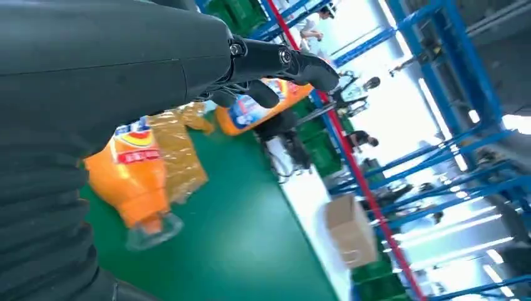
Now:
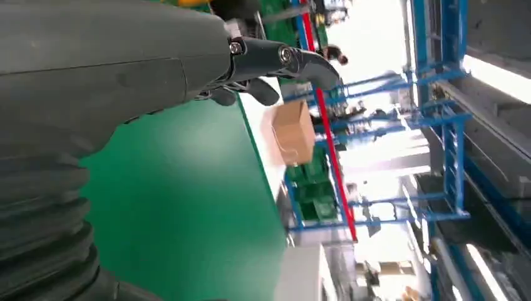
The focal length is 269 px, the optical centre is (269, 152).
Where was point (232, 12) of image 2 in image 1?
[272, 130]
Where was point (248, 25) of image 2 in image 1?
[286, 136]
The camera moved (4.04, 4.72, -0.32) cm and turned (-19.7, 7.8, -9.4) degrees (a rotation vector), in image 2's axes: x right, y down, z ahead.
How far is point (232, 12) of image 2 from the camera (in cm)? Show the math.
Same point in image 1: (272, 130)
Lens distortion: small
With the camera's turn undone = (272, 130) rotated by (19.7, -7.8, 9.4) degrees = (246, 28)
Shift in y = 28 − 12 = 16 px
Pixels from centre = 28 − 152 = -124 px
Depth = (focal length × move down − pixels from centre × move ahead) ÷ shift = (269 × 4.72 − (-124) × (-0.32)) ÷ 16 = (1269.68 − 39.68) ÷ 16 = 1230 ÷ 16 = 76.9 cm
